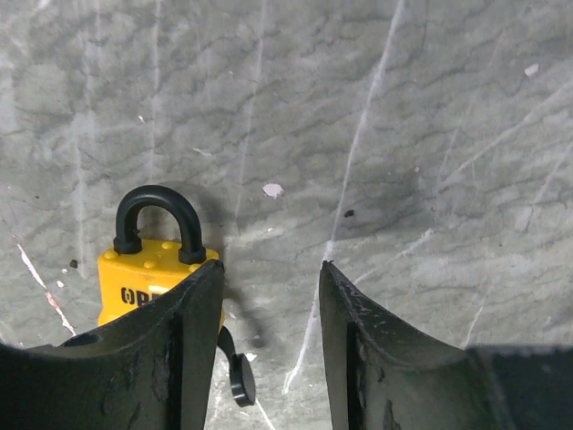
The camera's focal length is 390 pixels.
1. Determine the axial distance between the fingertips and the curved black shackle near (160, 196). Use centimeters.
Approx. 1.7 centimeters
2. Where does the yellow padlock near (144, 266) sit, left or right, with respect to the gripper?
Left
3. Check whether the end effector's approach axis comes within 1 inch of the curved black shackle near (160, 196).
No
